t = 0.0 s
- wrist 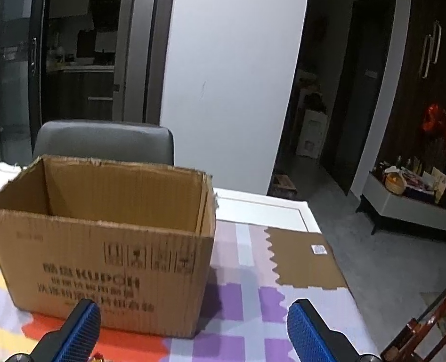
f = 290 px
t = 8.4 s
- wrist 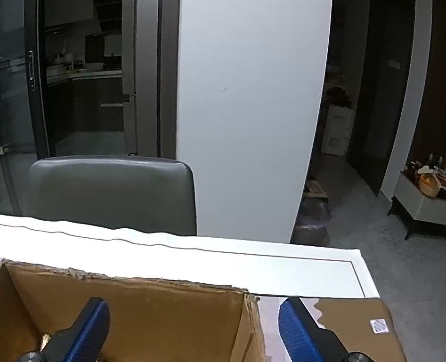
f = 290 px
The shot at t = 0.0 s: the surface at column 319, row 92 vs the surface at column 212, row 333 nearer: surface at column 212, row 333
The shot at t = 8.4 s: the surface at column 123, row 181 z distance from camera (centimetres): 55.0
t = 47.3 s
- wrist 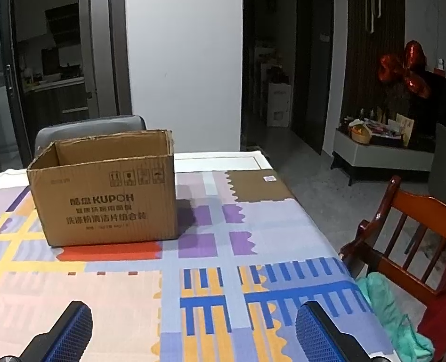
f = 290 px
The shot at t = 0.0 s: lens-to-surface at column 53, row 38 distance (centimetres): 306.6
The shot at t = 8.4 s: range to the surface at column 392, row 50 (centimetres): 225.2
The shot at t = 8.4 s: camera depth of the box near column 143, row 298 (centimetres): 22.0
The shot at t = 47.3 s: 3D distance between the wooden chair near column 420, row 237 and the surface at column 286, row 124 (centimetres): 340.1
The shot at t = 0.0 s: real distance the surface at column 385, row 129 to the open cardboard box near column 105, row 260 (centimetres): 252.1
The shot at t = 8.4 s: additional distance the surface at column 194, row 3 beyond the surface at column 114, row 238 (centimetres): 49.7
